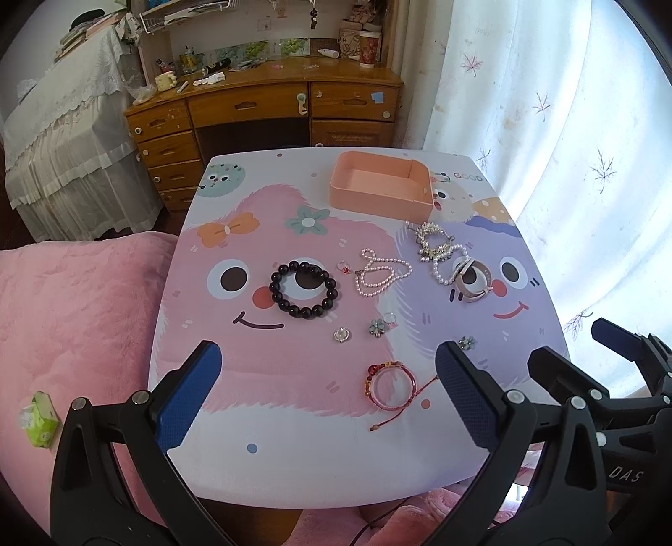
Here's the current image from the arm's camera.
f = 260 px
estimated depth of the pale watch at (473, 282) ... 370 mm
d(the wooden desk at (269, 105), the cartoon-printed table at (294, 462)) ... 1058 mm
the wooden desk at (269, 105) depth ... 846 mm
sensor-to-cartoon-printed table at (294, 462) distance ... 232 mm
viewer distance to the empty peach box at (380, 185) ... 490 mm
measured depth of the surface at (232, 261) ... 385 mm
